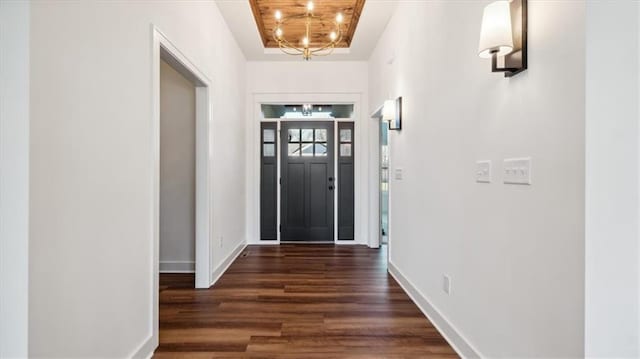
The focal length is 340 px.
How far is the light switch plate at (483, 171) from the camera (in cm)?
180.3
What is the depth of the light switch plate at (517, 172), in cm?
150.6
